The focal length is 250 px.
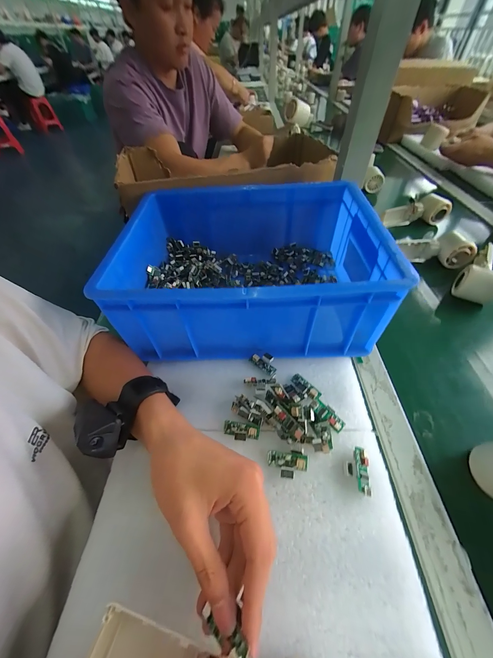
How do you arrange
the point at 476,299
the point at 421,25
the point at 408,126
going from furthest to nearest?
the point at 421,25 → the point at 408,126 → the point at 476,299

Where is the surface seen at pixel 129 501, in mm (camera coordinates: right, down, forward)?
(-113, 166, 238)

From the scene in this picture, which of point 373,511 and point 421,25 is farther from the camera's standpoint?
point 421,25

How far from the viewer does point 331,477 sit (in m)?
0.237

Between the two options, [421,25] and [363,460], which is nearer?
[363,460]

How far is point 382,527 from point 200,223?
47.6 cm

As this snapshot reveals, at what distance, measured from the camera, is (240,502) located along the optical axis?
0.564 feet

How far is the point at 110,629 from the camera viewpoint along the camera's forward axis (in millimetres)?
164

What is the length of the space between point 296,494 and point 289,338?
170mm

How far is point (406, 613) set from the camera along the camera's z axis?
0.182 metres

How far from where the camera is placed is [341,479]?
235mm

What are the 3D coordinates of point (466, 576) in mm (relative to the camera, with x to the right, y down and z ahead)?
(192, 216, 215)

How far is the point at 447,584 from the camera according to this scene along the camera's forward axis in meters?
0.213

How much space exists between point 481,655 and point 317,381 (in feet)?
0.770

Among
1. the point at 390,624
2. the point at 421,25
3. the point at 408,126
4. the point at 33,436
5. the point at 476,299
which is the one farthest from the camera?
the point at 421,25

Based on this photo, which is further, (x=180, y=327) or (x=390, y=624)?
(x=180, y=327)

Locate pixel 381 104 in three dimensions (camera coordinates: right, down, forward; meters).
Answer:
(0.221, -0.367, 0.404)

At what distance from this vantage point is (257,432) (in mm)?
265

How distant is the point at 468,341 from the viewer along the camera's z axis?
615 mm

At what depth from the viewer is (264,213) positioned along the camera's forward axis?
430 mm

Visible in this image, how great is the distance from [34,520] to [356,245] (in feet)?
1.580

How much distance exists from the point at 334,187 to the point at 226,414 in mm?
380

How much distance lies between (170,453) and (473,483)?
0.332 m
